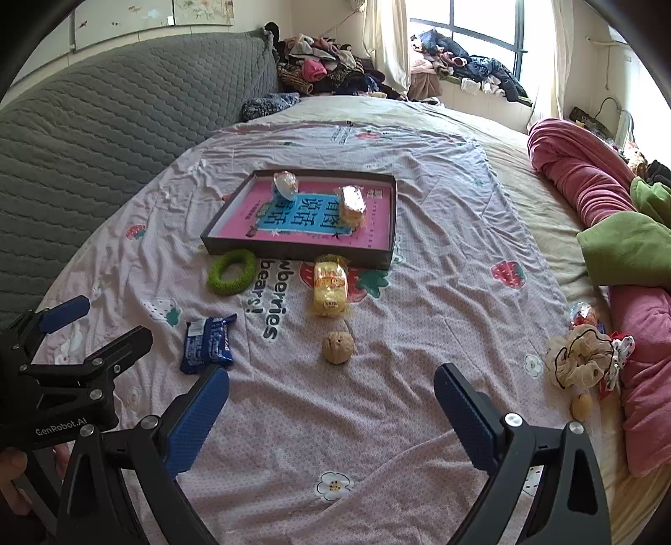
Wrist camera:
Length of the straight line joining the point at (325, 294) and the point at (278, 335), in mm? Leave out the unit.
71
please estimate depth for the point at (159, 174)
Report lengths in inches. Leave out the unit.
24.4
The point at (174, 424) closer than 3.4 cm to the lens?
No.
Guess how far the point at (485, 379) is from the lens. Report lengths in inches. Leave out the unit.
9.0
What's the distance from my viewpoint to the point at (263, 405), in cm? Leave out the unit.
23.1
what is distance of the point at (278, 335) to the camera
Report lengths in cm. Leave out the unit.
28.8
